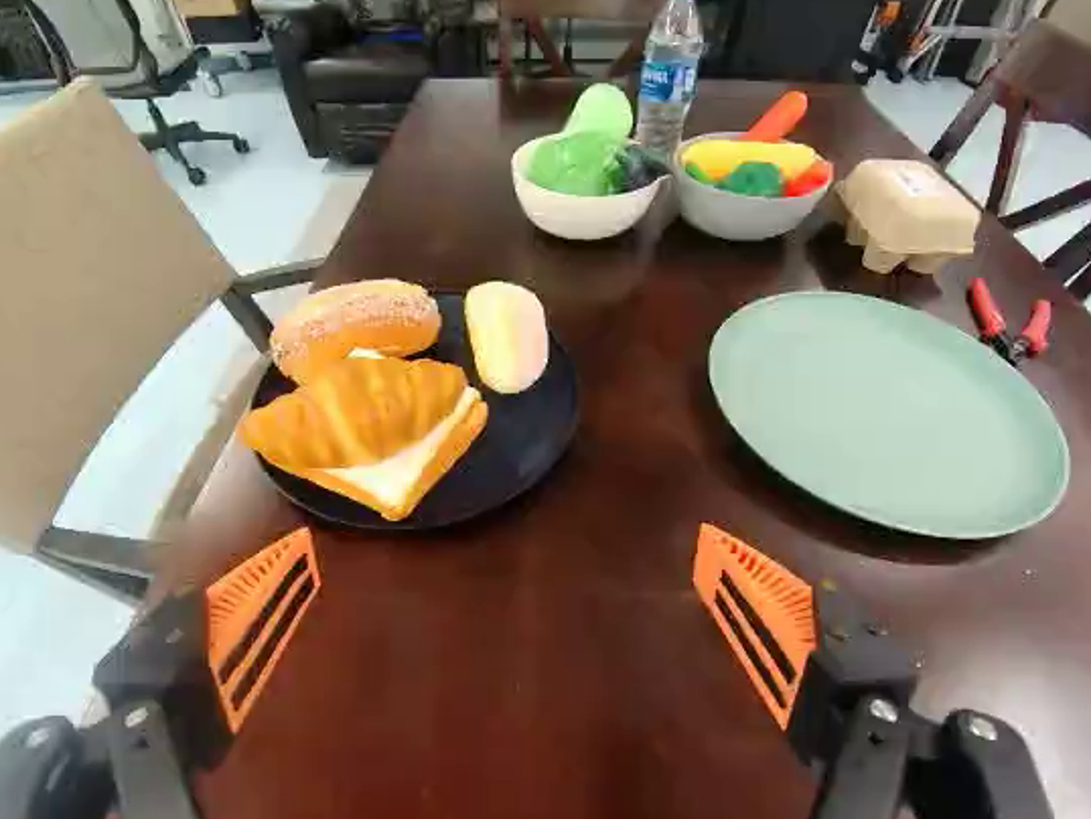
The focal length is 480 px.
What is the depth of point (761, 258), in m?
0.52
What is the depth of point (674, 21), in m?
0.53
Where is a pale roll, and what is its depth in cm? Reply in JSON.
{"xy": [510, 337], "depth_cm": 36.4}
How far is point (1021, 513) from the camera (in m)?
0.31
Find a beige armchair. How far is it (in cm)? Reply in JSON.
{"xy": [11, 303], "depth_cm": 47.6}
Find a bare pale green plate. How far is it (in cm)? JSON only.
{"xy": [889, 414], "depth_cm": 37.3}
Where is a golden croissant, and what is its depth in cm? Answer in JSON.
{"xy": [337, 422], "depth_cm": 28.4}
